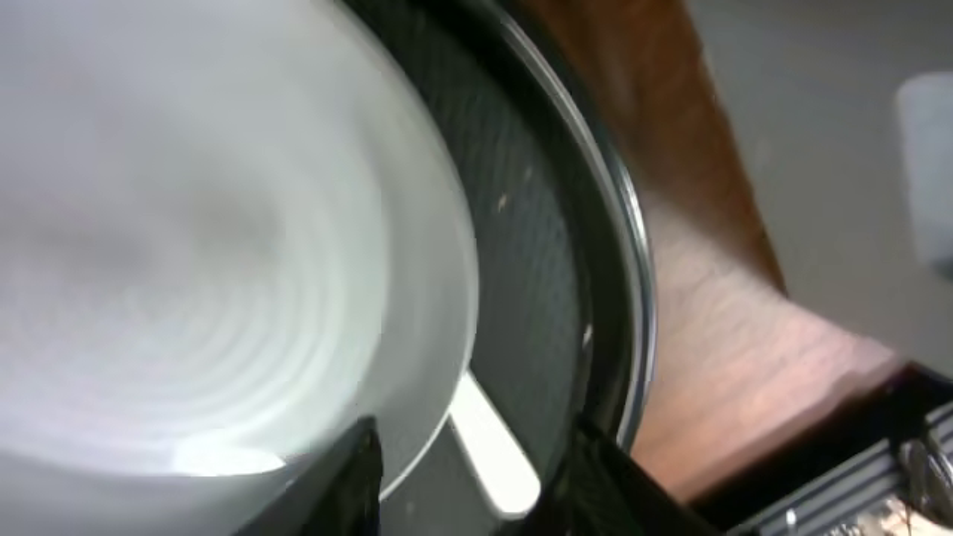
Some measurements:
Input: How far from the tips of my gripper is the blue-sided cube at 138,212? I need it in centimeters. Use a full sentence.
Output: The camera can't see the blue-sided cube from here.
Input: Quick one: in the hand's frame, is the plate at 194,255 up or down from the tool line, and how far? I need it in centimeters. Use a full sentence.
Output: In the end effector frame, the vertical misalignment between the approach axis and the plate at 194,255 is 1.5 cm up.
